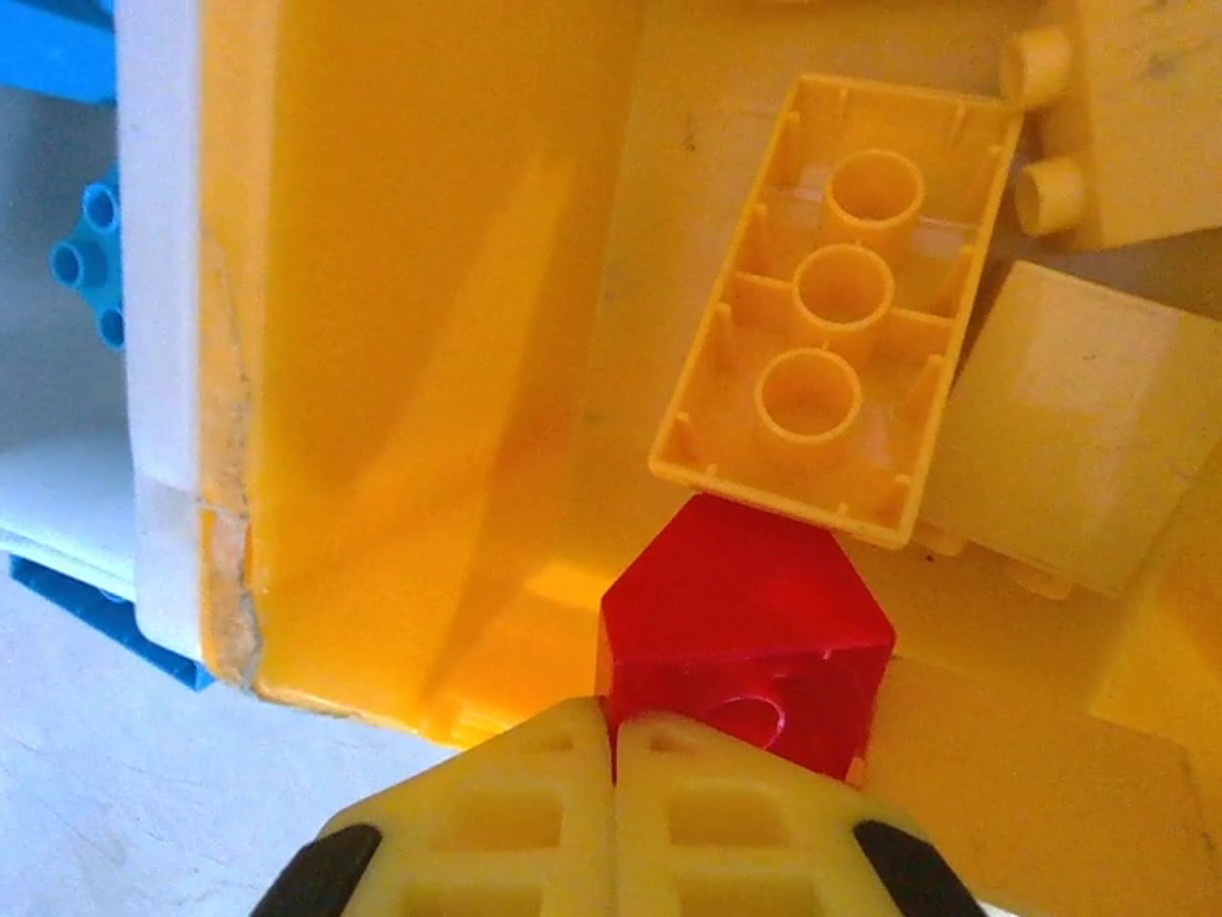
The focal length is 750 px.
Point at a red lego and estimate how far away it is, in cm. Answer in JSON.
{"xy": [745, 625], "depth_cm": 8.3}
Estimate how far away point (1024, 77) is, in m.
0.090
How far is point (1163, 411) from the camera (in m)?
0.093
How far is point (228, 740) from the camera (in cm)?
20.9
